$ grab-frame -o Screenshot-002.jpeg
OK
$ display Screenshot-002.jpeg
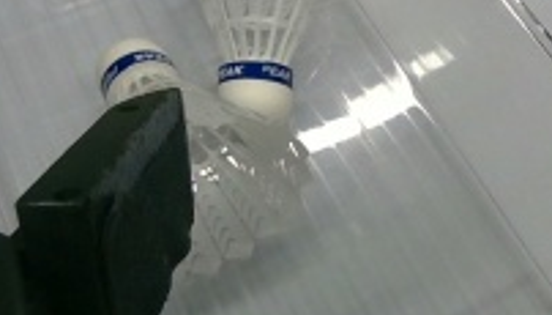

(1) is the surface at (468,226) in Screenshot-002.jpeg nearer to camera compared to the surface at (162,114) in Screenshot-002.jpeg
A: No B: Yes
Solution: A
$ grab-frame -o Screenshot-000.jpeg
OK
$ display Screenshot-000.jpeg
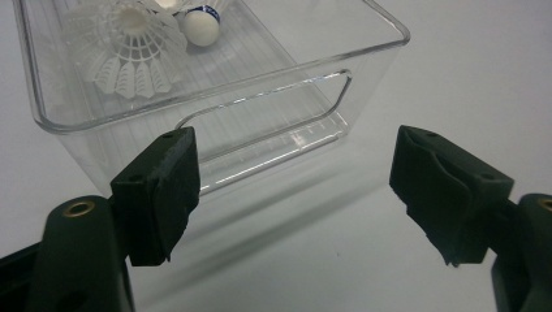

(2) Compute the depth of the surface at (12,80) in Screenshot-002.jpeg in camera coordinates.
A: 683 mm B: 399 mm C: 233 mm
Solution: C
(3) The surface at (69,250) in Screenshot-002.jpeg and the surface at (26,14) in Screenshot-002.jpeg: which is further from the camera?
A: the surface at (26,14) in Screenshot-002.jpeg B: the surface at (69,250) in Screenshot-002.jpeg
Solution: A
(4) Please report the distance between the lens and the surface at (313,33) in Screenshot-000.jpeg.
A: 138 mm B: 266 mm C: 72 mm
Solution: B
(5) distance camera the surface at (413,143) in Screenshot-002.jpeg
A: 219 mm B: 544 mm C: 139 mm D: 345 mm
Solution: A
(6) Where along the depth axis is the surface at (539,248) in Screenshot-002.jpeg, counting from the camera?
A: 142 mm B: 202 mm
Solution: B
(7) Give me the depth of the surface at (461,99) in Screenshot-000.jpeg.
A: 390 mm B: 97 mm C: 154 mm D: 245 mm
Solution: D
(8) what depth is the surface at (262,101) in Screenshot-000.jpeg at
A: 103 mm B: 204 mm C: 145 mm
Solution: B
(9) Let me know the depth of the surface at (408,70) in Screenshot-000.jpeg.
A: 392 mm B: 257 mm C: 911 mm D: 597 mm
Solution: B
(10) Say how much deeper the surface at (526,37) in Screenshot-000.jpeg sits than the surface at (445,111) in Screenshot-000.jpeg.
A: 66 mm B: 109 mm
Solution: B
